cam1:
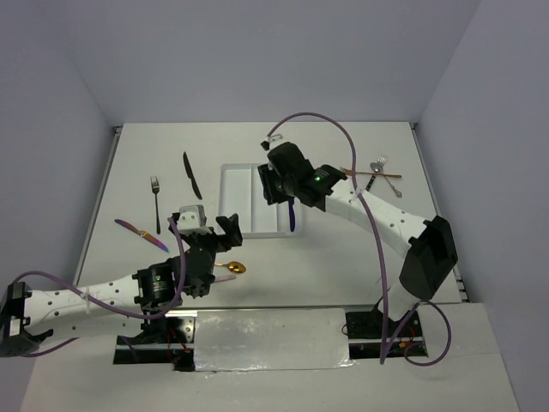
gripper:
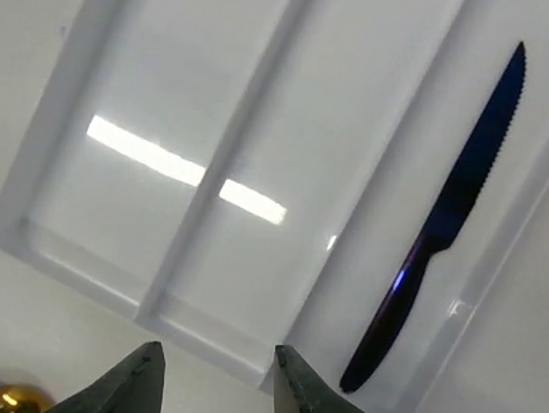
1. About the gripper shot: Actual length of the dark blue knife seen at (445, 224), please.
About 8.0 in
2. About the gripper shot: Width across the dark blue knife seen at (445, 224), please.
About 0.7 in
